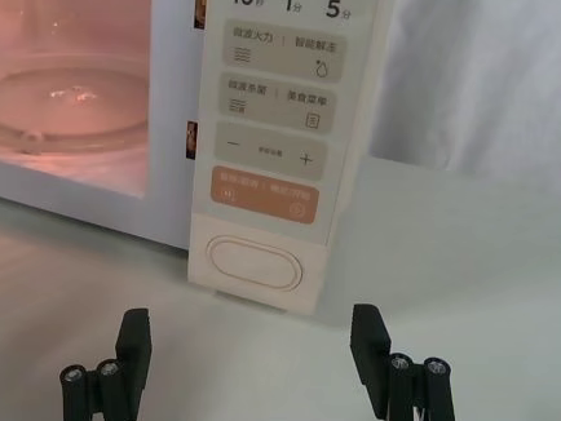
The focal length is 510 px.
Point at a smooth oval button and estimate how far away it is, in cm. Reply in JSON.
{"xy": [246, 260], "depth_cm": 29.4}
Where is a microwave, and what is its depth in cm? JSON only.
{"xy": [119, 36], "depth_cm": 58.5}
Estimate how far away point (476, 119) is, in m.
0.57
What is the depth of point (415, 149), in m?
0.60
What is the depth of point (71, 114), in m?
0.43
